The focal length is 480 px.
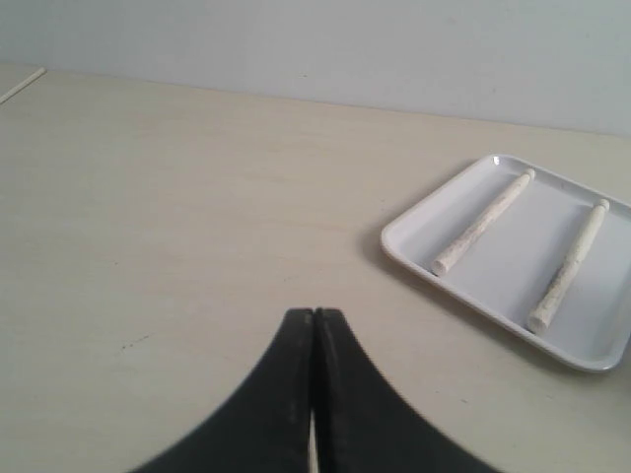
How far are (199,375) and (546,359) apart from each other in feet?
0.77

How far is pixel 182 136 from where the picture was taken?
54.7 cm

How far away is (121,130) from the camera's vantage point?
0.54 metres

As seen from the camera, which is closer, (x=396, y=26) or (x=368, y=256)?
(x=368, y=256)

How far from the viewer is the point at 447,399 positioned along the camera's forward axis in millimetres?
305

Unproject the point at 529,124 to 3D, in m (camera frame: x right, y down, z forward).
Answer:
(0.296, -0.124, 0.670)

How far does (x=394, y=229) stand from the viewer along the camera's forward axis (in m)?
0.43

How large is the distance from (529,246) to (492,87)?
0.927ft

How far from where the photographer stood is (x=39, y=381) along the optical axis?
0.946 feet

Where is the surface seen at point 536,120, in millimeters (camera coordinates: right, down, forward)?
(304, -129, 667)

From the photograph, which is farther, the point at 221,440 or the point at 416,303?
the point at 416,303

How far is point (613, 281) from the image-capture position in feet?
1.36

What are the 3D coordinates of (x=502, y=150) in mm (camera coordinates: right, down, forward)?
(232, -80, 600)

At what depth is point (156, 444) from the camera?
26.5 centimetres

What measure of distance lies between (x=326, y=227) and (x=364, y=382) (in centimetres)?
35.6

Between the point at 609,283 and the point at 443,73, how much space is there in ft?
1.11

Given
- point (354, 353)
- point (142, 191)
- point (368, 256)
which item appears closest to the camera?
point (354, 353)

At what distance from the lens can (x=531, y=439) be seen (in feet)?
0.95

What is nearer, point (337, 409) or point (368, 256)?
point (337, 409)

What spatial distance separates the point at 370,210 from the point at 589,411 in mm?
236

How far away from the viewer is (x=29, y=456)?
0.25 m

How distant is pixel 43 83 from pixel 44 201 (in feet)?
0.90

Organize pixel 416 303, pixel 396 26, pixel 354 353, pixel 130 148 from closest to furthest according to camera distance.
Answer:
pixel 354 353, pixel 416 303, pixel 130 148, pixel 396 26
